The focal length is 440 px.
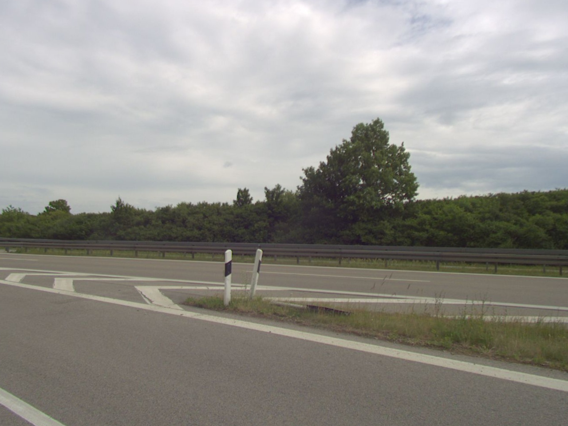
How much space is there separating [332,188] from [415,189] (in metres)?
7.21

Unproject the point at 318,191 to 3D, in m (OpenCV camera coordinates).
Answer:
(3.37, -2.03, 44.59)

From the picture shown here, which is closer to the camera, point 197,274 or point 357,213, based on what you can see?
point 197,274

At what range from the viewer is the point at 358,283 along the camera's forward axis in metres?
12.7

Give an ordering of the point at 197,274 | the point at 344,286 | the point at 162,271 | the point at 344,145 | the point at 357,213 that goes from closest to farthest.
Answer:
the point at 344,286 → the point at 197,274 → the point at 162,271 → the point at 357,213 → the point at 344,145

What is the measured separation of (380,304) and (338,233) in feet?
105

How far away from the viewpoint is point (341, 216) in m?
39.9

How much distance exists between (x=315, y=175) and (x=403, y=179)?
25.5ft

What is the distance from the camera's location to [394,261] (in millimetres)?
21538

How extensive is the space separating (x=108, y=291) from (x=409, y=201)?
36197mm

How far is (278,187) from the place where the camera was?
46.8m

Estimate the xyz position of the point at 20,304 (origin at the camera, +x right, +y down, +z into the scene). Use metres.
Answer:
(-5.29, 1.78, 8.36)

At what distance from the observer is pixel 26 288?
10.7 meters

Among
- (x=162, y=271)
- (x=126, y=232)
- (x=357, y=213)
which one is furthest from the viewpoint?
(x=126, y=232)

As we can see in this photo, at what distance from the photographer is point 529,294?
10850 millimetres

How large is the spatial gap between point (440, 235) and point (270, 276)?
2480cm

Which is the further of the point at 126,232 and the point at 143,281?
the point at 126,232

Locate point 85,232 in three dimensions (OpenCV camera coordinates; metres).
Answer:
(-23.99, 2.26, 51.34)

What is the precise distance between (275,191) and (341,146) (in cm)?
791

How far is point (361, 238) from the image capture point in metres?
41.3

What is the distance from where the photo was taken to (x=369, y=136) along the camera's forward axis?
41.2m

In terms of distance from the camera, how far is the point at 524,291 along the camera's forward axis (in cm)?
1158

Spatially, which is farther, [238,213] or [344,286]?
[238,213]
